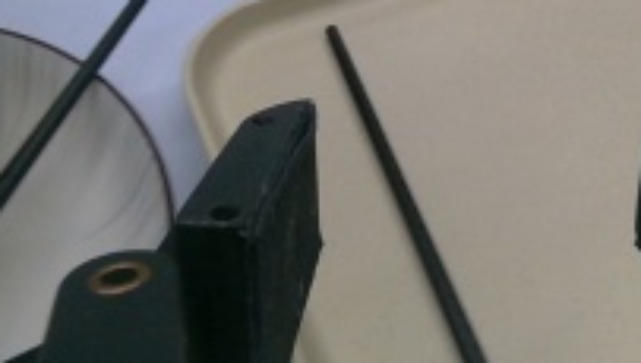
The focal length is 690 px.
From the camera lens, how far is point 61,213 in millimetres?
200

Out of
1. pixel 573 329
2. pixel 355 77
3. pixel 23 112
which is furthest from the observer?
pixel 355 77

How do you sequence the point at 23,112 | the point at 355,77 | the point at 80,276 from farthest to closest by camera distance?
the point at 355,77 → the point at 23,112 → the point at 80,276

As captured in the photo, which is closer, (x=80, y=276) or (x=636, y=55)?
(x=80, y=276)

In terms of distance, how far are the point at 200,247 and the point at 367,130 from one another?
14.5 centimetres

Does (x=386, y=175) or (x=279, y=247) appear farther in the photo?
(x=386, y=175)

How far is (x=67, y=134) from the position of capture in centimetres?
20.6

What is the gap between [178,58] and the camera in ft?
0.797

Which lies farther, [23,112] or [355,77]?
[355,77]

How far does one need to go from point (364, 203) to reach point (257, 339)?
12.5 cm

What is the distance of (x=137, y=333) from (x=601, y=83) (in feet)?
0.650

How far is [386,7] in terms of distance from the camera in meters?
0.249

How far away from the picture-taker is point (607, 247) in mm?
187

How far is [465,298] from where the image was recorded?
0.598ft

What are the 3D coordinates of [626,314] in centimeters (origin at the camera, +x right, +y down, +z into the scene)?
(8.1, 3.5, 17.6)

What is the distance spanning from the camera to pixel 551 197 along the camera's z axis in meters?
0.198

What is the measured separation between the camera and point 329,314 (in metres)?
0.182

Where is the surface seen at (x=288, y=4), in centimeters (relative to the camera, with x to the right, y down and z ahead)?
(-1.1, -6.3, 24.3)

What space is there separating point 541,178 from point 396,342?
6.8 centimetres

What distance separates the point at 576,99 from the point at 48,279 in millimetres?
165

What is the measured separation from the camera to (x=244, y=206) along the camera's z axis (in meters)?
0.077

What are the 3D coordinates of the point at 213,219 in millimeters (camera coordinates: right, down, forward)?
(-11, 4, 76)

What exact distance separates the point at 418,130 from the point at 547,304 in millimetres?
67
